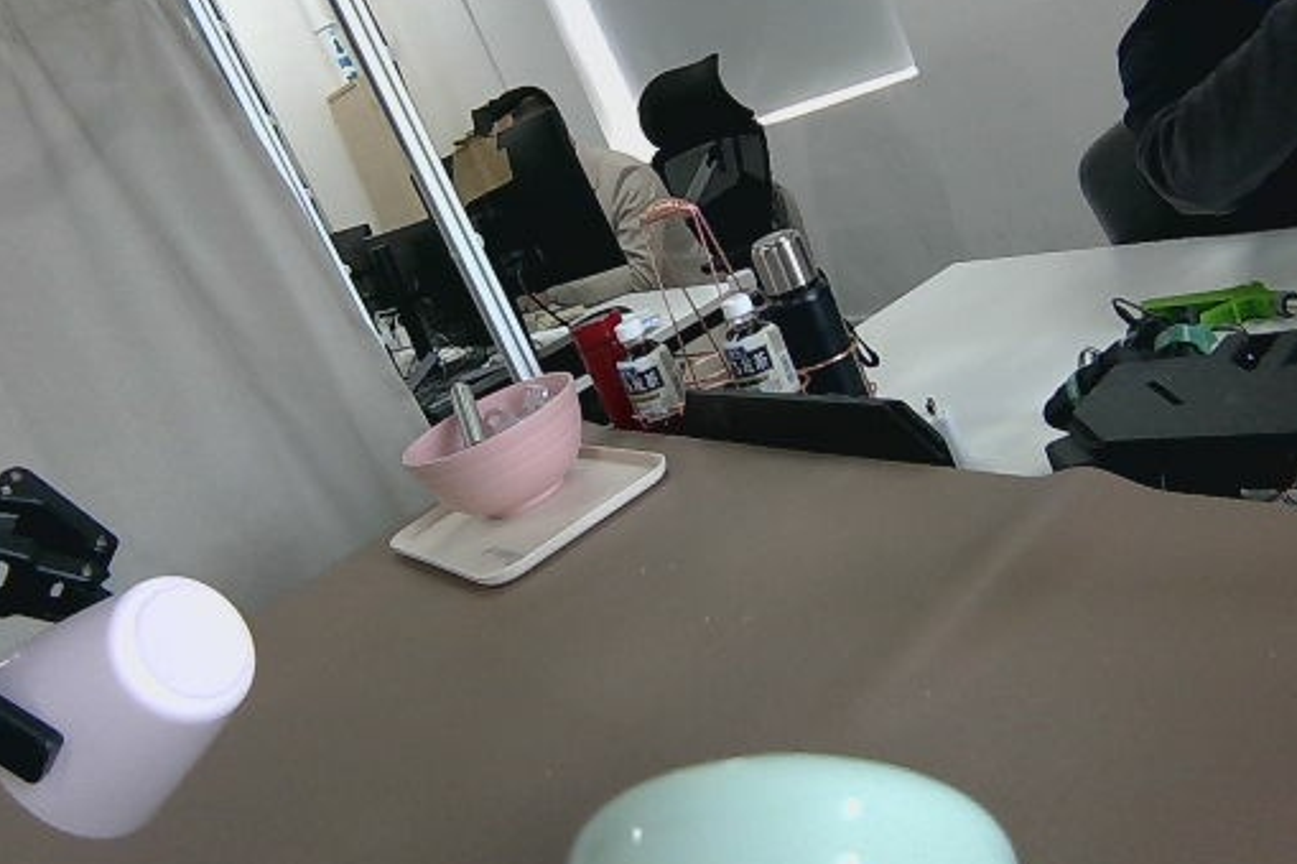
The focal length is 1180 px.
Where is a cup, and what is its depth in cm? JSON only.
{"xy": [783, 847], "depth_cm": 13.1}
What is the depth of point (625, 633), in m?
0.86
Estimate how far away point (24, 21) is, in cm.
172.7
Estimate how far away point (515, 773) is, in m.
0.74
